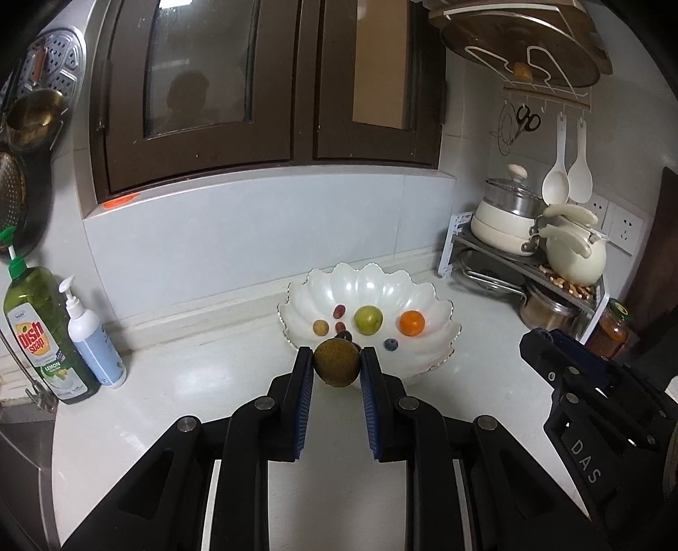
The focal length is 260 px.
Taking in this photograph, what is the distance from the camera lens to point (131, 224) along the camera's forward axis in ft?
0.93

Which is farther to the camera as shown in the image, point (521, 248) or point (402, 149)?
point (402, 149)

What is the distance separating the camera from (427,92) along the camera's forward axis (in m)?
0.47

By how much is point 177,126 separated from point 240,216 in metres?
0.20

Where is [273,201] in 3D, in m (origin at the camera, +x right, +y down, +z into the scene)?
(-0.099, -0.134, 0.387)

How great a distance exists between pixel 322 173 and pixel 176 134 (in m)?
0.26

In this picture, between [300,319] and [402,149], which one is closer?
[300,319]

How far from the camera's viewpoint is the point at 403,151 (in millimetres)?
529

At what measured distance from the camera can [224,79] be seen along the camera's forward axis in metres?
0.30

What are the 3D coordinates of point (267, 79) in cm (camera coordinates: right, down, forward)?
(-11.6, -35.1, 32.4)

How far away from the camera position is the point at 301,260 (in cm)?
46.9

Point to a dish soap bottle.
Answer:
(43, 334)

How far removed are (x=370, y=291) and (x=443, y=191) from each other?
31.4 centimetres

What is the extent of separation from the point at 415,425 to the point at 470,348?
419mm

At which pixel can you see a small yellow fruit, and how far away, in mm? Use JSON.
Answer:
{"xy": [320, 327], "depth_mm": 414}

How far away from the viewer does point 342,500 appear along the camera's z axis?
0.21 metres

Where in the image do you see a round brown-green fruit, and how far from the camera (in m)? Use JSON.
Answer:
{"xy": [336, 363], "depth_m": 0.110}

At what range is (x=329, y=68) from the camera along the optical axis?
1.164ft

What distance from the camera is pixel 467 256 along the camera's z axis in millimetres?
632

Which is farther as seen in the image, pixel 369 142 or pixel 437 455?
pixel 369 142

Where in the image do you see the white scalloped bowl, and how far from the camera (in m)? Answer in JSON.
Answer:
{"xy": [423, 296], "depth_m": 0.456}

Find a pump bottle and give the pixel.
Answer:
[94,339]

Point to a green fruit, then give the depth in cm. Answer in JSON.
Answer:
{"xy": [367, 320], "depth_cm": 40.8}
